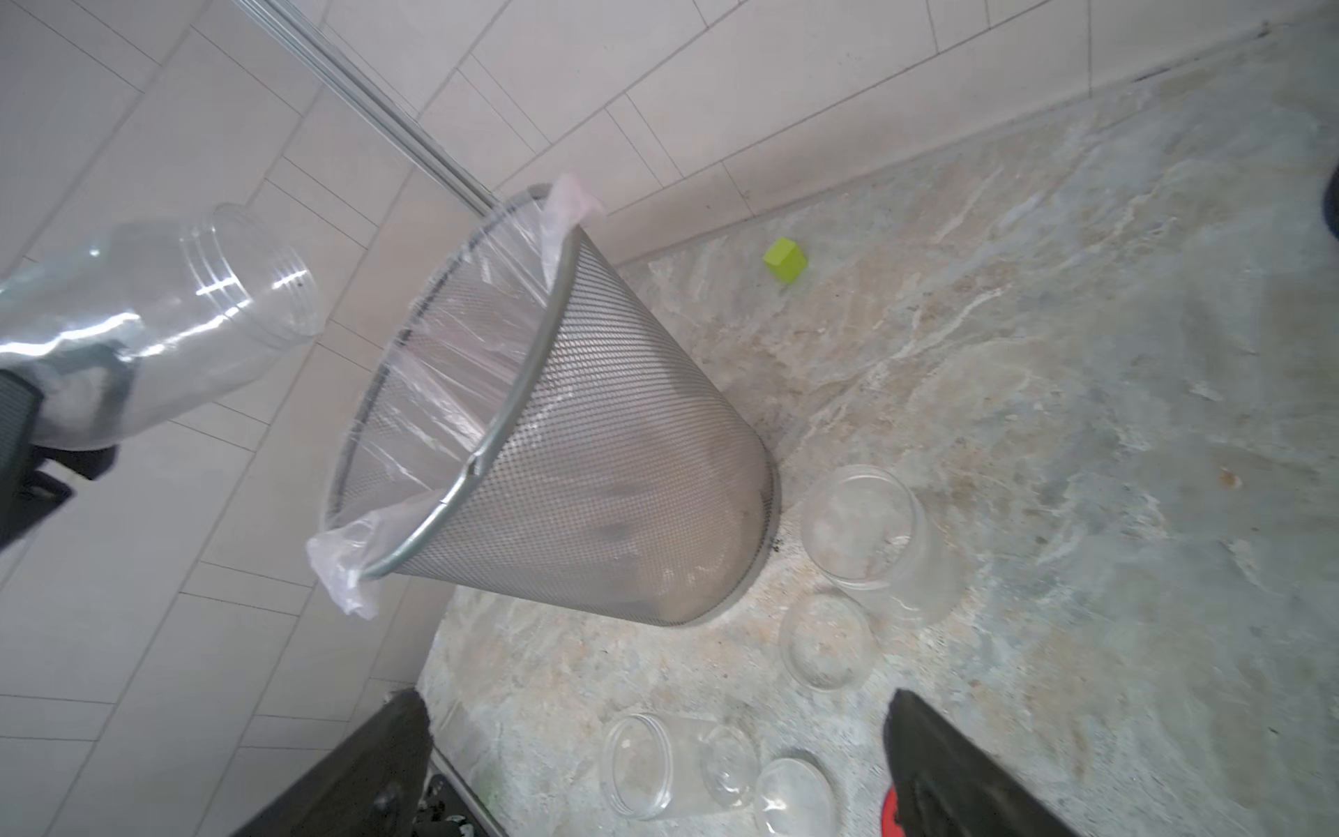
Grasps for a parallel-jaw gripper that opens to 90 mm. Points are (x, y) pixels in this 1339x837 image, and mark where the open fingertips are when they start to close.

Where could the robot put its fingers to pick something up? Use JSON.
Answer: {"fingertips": [[771, 287], [805, 247]]}

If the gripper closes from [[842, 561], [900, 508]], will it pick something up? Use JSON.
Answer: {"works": false, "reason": "too_narrow"}

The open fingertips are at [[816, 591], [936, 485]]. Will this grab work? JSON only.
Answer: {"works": true}

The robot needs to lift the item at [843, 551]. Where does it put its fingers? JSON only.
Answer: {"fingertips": [[822, 591], [925, 482]]}

